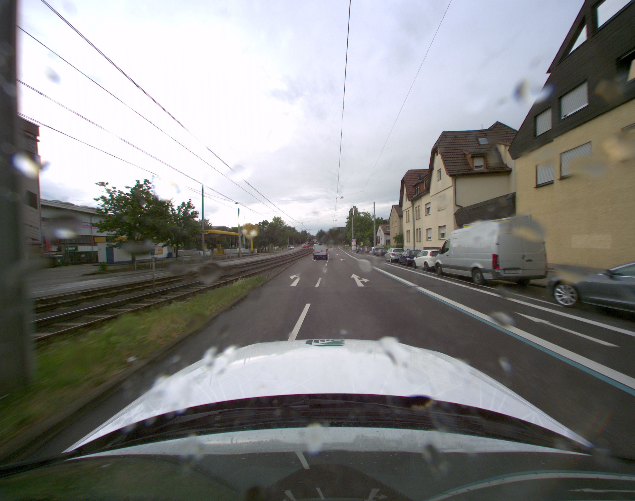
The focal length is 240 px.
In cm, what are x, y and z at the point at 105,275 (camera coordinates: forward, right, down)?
(2015, -1835, 220)

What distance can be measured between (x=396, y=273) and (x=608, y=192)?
9482mm

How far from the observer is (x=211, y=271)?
63.3 ft

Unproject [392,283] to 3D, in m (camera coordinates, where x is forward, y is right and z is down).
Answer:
(10.48, 3.12, 1.50)

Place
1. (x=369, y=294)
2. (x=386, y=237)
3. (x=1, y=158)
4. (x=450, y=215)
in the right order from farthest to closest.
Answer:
(x=386, y=237), (x=450, y=215), (x=369, y=294), (x=1, y=158)

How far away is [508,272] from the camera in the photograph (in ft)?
29.4

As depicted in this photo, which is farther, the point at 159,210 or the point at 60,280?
the point at 159,210

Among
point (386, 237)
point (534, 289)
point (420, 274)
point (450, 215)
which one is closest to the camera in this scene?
point (534, 289)

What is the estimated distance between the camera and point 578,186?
36.2 ft

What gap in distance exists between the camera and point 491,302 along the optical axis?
21.4 ft

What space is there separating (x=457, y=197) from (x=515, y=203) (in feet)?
25.7

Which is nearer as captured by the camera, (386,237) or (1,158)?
(1,158)

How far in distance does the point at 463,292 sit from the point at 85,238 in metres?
62.0

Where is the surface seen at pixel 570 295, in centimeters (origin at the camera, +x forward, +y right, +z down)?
(623, 651, 121)

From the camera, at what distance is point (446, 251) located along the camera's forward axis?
12.9m

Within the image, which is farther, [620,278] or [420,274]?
[420,274]

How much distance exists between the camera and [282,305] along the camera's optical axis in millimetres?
6568

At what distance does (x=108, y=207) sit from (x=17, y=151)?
26.3 metres

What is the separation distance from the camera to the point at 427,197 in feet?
98.7

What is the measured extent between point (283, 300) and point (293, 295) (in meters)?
0.74

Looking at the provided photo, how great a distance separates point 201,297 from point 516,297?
9826 millimetres

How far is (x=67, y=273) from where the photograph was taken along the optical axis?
71.8ft

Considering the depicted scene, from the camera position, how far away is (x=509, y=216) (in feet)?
52.1
